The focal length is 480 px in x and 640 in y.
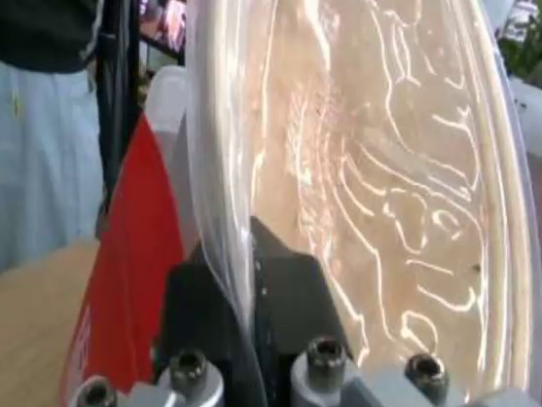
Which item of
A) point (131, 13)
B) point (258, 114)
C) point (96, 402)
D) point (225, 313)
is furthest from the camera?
point (131, 13)

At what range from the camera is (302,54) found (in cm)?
18.6

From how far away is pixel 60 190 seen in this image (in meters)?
0.741

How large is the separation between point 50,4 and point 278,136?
639 mm

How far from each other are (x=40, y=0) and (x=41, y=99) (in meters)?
0.111

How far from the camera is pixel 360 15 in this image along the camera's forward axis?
197 mm

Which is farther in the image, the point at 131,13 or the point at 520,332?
the point at 131,13

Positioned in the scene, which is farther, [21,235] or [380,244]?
[21,235]

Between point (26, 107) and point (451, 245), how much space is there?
26.41 inches

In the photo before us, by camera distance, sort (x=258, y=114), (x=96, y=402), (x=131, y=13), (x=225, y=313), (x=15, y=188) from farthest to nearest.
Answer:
(x=131, y=13), (x=15, y=188), (x=258, y=114), (x=225, y=313), (x=96, y=402)

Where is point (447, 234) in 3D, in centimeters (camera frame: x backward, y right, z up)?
(-19.9, 6.7, -0.9)

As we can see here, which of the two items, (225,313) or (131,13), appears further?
(131,13)

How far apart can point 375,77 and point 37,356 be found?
13.61 inches

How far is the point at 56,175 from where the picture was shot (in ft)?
2.400

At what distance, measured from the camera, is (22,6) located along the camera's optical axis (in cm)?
65.3

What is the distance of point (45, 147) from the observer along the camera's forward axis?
712mm

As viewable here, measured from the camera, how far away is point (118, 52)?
93.9cm

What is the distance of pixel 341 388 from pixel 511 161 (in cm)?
14.5

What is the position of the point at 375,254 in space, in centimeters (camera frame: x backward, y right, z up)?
(-19.1, 3.9, -1.5)

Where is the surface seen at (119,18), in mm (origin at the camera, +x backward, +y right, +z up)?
(-922, -303, 277)

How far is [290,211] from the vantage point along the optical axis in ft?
0.588

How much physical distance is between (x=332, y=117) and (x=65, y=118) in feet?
2.140

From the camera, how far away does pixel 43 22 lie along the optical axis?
67.3cm
